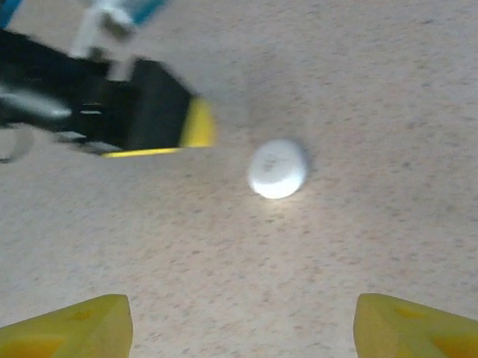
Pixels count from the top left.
For alignment with the case, would you move the gripper left or right? Answer in a sentence.
Answer:
To line up with the case, the gripper must shift right.
how much further forward from the gripper tips to the case
Report lengths in cm. A rough figure will do. Answer in a sentence.
Answer:
Counting only the direction the gripper points, the case is ahead of the jaw tips by 20 centimeters.
